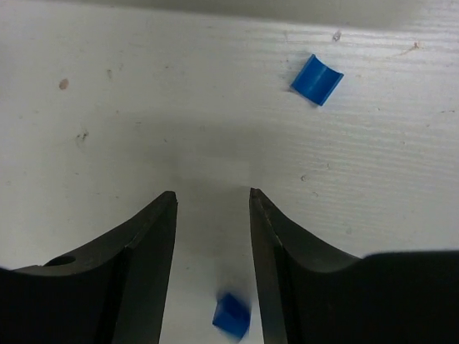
Q: Turn this photo 90° to the right: does the tiny blue brick seen at 316,82 end up above or below the white platform seen at 184,107?
A: below
Q: If someone looked at this image through the back of the sheet, on which side of the tiny blue brick seen at 316,82 would they see the white platform seen at 184,107, right or left?
A: right
